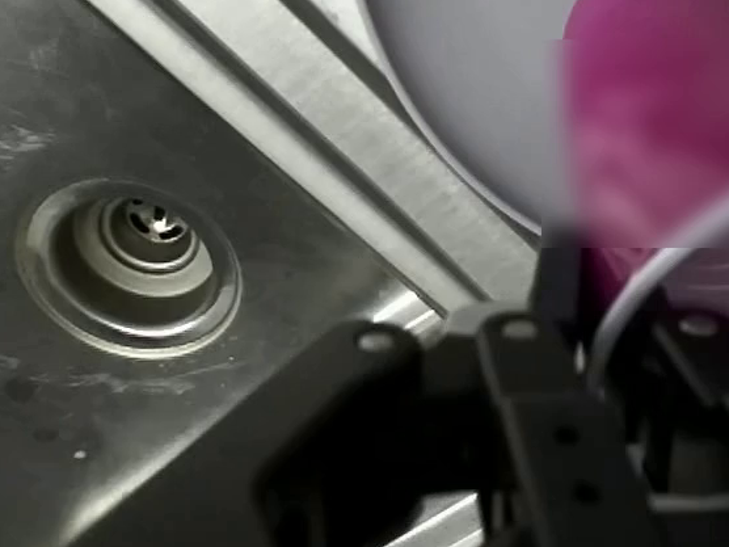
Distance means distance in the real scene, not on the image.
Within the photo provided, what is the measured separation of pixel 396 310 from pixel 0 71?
0.218 m

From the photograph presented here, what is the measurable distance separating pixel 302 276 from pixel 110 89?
0.446 ft

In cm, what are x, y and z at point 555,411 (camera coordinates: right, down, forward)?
(2.0, 1.4, 10.2)

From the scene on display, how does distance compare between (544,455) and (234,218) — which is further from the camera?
(234,218)

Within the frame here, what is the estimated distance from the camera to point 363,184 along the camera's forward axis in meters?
0.315

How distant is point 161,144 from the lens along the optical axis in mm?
464

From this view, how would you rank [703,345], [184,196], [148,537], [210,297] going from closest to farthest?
[148,537], [703,345], [184,196], [210,297]

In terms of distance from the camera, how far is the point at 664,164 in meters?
0.146

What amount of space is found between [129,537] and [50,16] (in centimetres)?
37.9

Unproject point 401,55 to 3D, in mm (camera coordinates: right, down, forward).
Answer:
(11, -62, 268)

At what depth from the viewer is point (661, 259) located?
133 mm

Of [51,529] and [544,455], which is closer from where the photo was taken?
[544,455]

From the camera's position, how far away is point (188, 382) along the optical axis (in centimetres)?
55.9

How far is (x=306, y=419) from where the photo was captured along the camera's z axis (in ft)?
0.363

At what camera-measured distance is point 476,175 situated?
11.35 inches

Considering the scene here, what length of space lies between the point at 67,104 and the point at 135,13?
0.182 m

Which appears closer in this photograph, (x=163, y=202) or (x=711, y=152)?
(x=711, y=152)

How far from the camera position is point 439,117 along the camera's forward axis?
279 millimetres

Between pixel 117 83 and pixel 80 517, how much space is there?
292 millimetres

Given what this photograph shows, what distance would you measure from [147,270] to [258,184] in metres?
0.112

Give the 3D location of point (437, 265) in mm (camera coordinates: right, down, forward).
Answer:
(25, -3, 333)

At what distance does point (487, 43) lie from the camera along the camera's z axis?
0.899 feet

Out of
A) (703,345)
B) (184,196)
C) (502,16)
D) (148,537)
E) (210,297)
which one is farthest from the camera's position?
(210,297)
